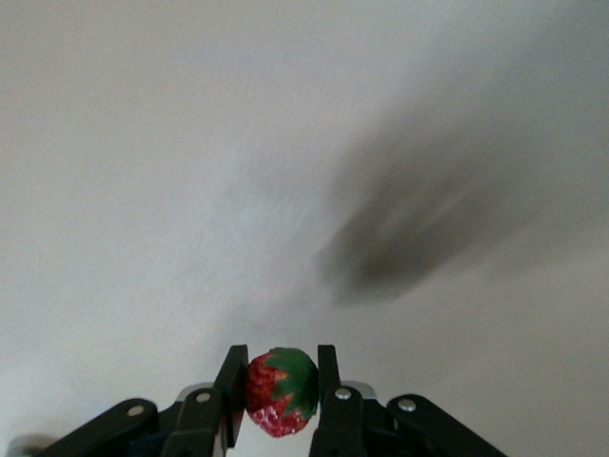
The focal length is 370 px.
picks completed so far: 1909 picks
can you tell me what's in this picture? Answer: a black gripper is holding a red strawberry with a green top in front of a plain pale surface with a blurry shadow on it.
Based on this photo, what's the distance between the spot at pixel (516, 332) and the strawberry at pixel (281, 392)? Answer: about 12.3 cm
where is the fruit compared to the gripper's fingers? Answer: between the two fingers
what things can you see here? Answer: a strawberry, a black gripper, a pale surface
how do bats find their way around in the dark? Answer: many bats make high-pitched sounds and listen for the echoes.
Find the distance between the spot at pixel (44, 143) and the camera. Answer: about 21.3 cm
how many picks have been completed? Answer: 1909 picks
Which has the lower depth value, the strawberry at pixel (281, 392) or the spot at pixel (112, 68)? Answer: the strawberry at pixel (281, 392)
